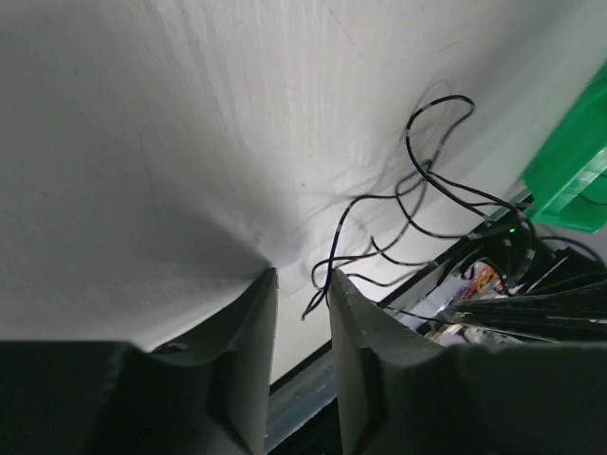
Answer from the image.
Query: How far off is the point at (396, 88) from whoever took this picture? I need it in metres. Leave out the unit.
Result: 0.111
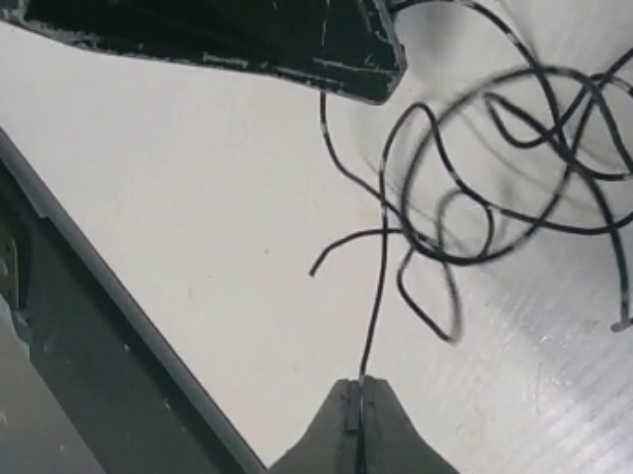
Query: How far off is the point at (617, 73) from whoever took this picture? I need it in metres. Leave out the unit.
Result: 0.145
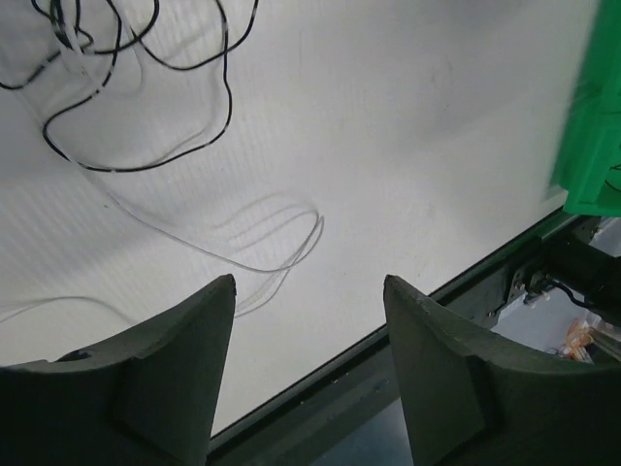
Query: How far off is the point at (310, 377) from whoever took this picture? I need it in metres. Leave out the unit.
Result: 0.366
